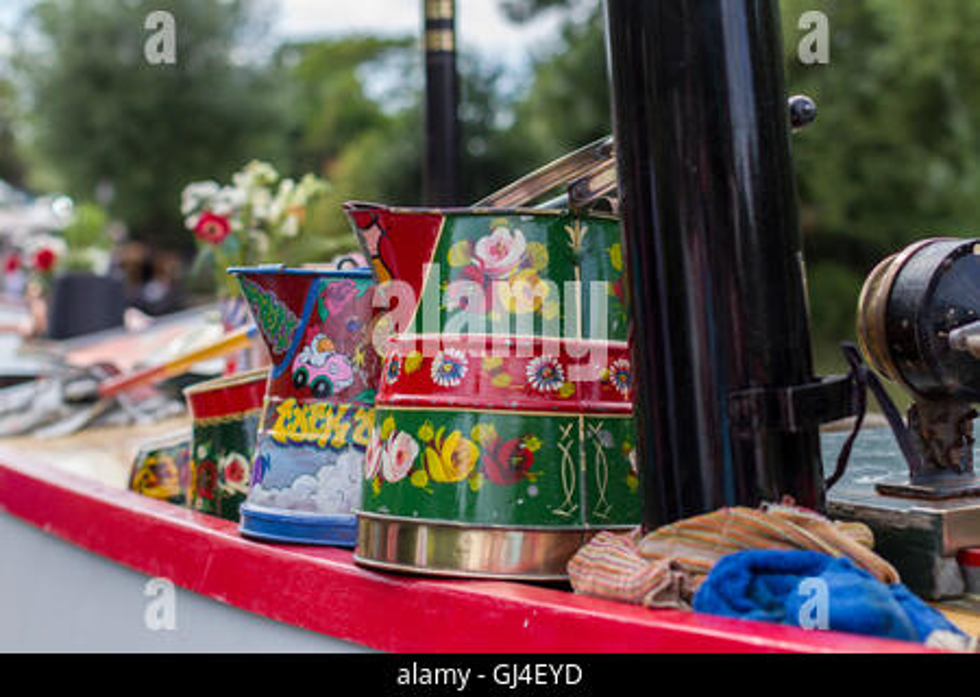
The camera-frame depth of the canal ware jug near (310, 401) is 1.8 m.
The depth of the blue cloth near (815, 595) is 1.4 m.
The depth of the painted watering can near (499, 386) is 1.6 m.
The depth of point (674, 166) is 1.5 m.
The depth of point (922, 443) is 1.6 m.
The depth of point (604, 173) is 1.6 m.
